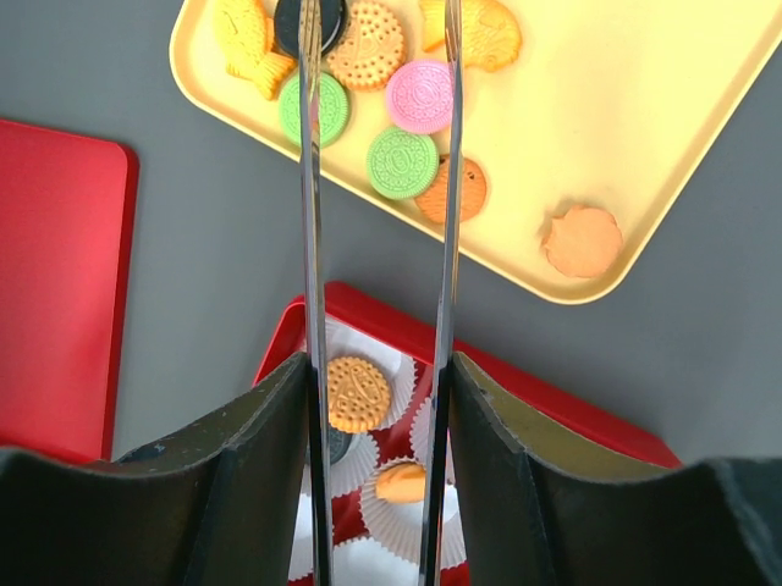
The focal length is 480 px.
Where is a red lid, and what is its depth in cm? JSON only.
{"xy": [66, 183], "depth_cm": 33.0}
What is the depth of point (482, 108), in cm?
28.1
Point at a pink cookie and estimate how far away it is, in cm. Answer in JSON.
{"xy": [419, 94], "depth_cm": 27.3}
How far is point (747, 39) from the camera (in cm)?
25.5
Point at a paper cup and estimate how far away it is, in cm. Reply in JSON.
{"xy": [392, 524], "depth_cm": 31.1}
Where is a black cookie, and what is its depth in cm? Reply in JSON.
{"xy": [332, 29], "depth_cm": 26.6}
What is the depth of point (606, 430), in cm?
26.6
